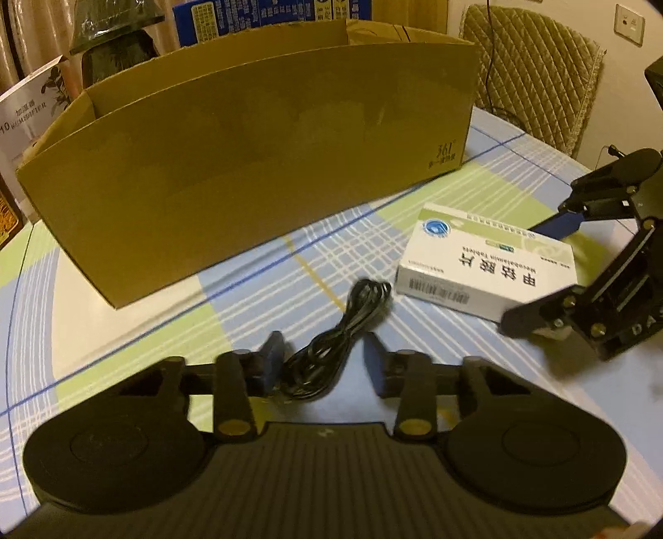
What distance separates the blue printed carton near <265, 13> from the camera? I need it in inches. 11.7 in.
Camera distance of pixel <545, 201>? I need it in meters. 0.245 m.
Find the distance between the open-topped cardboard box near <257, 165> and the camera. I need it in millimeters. 176 mm.
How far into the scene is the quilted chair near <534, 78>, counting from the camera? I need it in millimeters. 550 mm.
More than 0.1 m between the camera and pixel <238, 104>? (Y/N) Y.
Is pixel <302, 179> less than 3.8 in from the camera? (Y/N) N.
